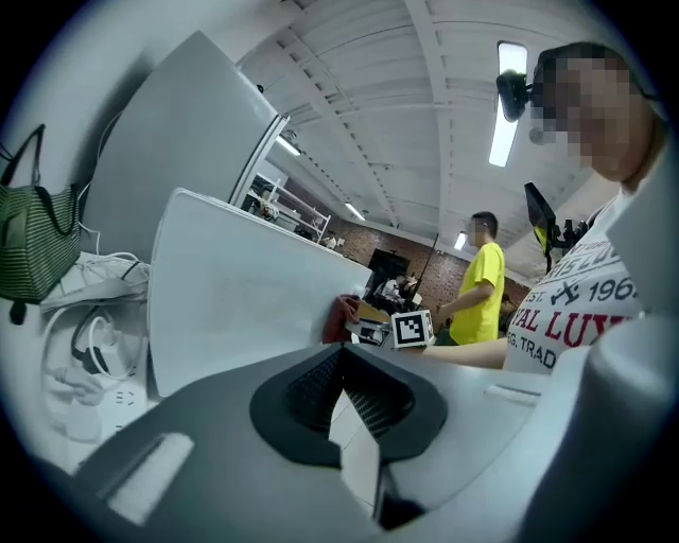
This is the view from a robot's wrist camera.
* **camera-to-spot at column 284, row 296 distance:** 0.2 m
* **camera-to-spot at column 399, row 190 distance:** 3.4 m
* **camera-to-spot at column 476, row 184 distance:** 1.9 m
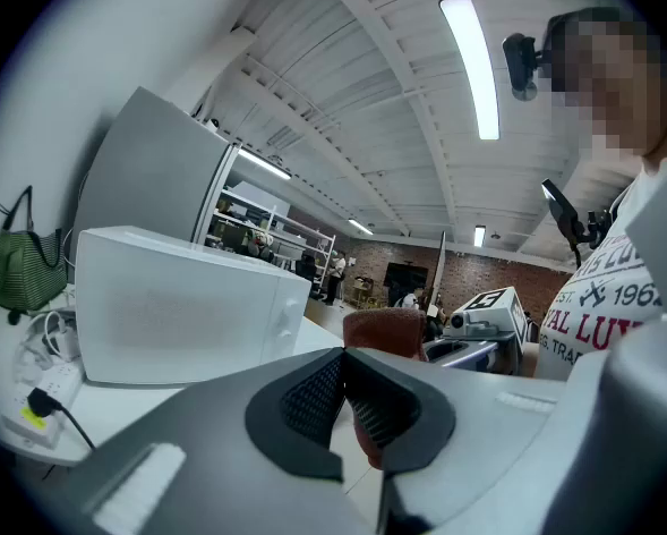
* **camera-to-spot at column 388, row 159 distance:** 2.4 m
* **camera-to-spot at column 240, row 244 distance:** 2.1 m
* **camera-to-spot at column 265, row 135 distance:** 2.4 m
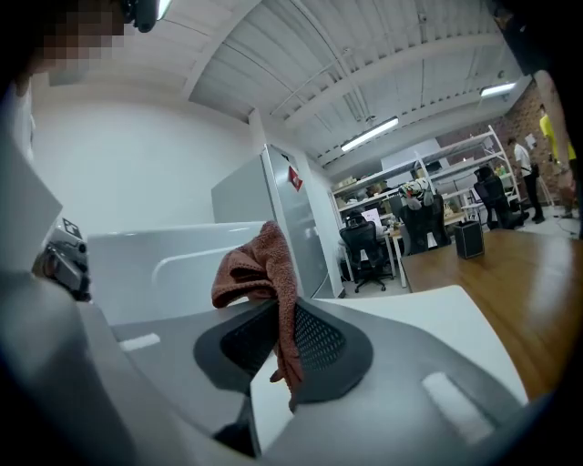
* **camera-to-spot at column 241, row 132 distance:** 1.5 m
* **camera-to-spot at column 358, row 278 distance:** 2.1 m
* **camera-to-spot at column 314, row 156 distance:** 3.2 m
